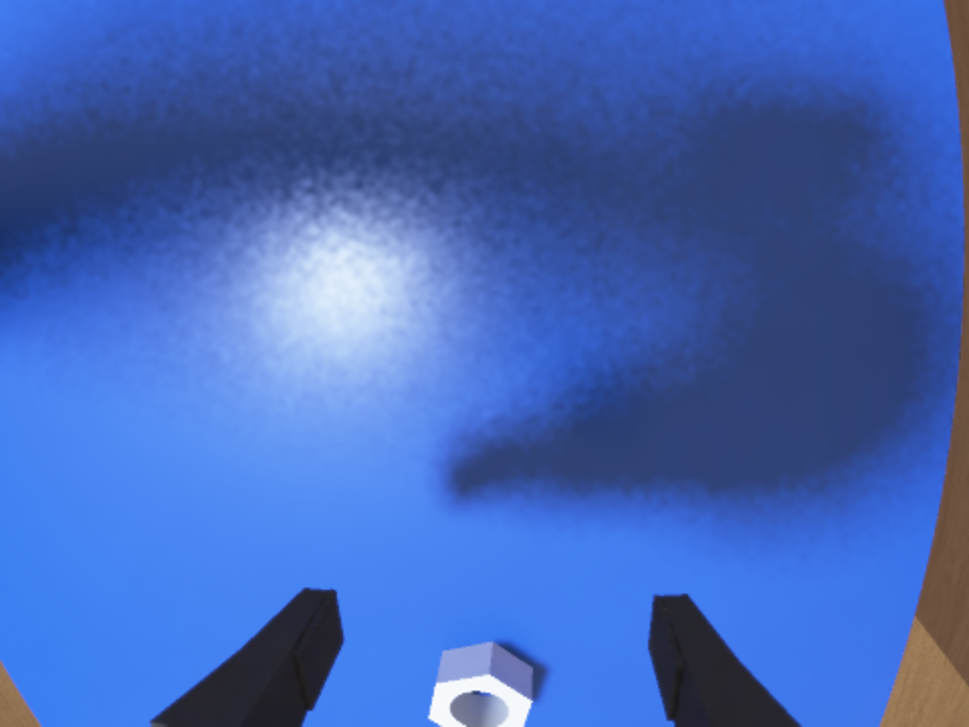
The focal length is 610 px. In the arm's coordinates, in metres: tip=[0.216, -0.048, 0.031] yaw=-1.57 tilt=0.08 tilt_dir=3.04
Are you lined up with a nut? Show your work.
Nut: pixel (487, 675)
Going straight down, the gripper lands at: (507, 493)
Error right in the image ~ -0.008 m
Error up in the image ~ -0.070 m
Image right, in the arm's axes = (cos(yaw), sin(yaw)) = (cos(-1.57), sin(-1.57)) = (0.001, -1.000)
Image up, in the arm's axes = (-sin(yaw), cos(yaw)) = (1.000, 0.001)
Move = error right * image right + error up * image up = -0.008 * (0.001, -1.000) + (-0.070) * (1.000, 0.001) = (-0.070, 0.008) m
New position = tip + move = (0.216, -0.048) + (-0.070, 0.008) = (0.146, -0.040) m
Length of the move = sqrt((-0.070)**2 + 0.008**2) = 0.070 m
Lined up (within 0.02 m)? 0.070 >= 0.02, so no
